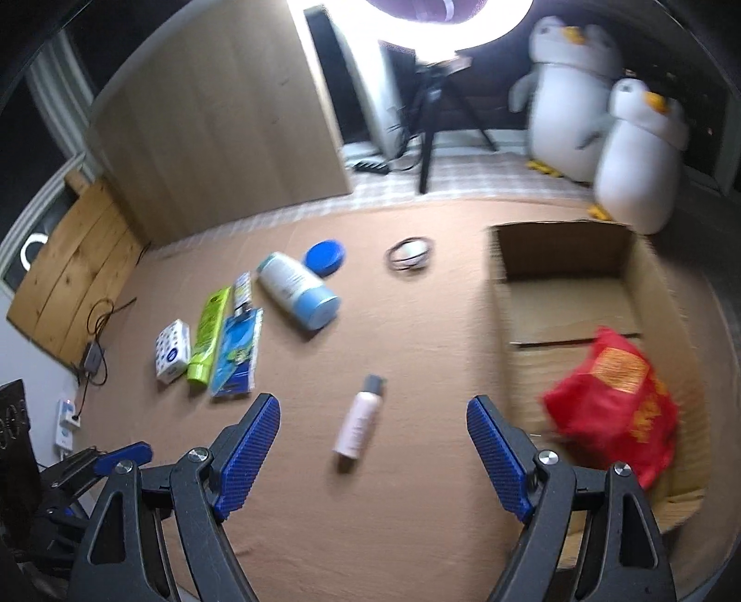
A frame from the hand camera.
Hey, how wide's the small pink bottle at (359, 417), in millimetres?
My estimate is 22 millimetres.

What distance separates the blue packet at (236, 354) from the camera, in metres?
Its depth is about 0.295 metres.

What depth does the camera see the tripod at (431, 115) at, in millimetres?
It's 306 millimetres away.

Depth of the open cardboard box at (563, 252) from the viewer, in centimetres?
It's 22.5 centimetres away.

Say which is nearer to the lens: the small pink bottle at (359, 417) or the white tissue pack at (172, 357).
the small pink bottle

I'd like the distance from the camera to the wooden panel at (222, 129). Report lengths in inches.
Around 13.5 inches.

